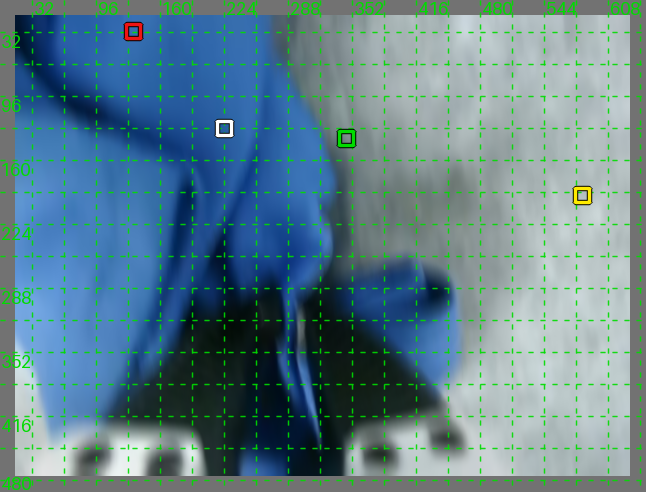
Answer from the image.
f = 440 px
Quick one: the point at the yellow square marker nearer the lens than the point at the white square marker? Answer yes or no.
no

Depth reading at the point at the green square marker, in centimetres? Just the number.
13.0

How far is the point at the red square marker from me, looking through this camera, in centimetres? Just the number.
10.2

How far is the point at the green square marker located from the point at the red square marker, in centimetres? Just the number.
6.1

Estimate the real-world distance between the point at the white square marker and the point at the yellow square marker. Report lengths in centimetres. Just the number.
11.1

